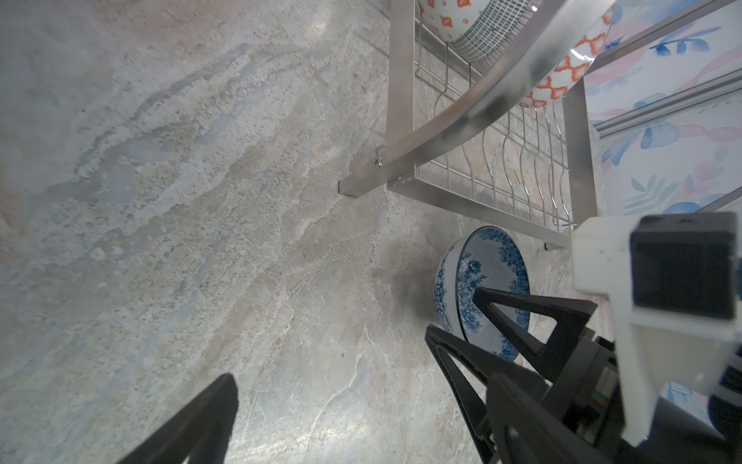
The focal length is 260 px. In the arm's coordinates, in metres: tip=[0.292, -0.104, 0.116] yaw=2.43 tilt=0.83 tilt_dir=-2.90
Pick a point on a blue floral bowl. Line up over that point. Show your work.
Blue floral bowl: at (483, 261)
Where the gripper would land: (281, 340)
Offset right in the image ≈ 0.209 m
Offset up in the image ≈ 0.058 m
Image right, in the arm's axes = (cos(yaw), sin(yaw)) = (cos(2.43), sin(2.43)) = (-0.757, 0.653)
Image up, in the arm's axes = (-sin(yaw), cos(yaw)) = (-0.653, -0.757)
Move = offset right · image right + offset up · image up = 0.209 · (-0.757, 0.653) + 0.058 · (-0.653, -0.757) = (-0.196, 0.093) m
Goal = tip + move = (0.292, -0.104) + (-0.196, 0.093) = (0.096, -0.011) m
Length of the move = √((-0.196)² + 0.093²) = 0.217 m
Lined up to begin with (within 0.02 m)? 0.217 ≥ 0.02, so no
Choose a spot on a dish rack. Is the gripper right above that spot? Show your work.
Dish rack: at (493, 160)
Where the gripper would land: (281, 340)
Offset right in the image ≈ 0.286 m
Offset up in the image ≈ 0.199 m
Image right, in the arm's axes = (cos(yaw), sin(yaw)) = (cos(2.43), sin(2.43)) = (-0.757, 0.653)
Image up, in the arm's axes = (-sin(yaw), cos(yaw)) = (-0.653, -0.757)
Move = offset right · image right + offset up · image up = 0.286 · (-0.757, 0.653) + 0.199 · (-0.653, -0.757) = (-0.346, 0.036) m
Goal = tip + move = (0.292, -0.104) + (-0.346, 0.036) = (-0.054, -0.068) m
Length of the move = √((-0.346)² + 0.036²) = 0.348 m
Lined up (within 0.02 m)? 0.348 ≥ 0.02, so no
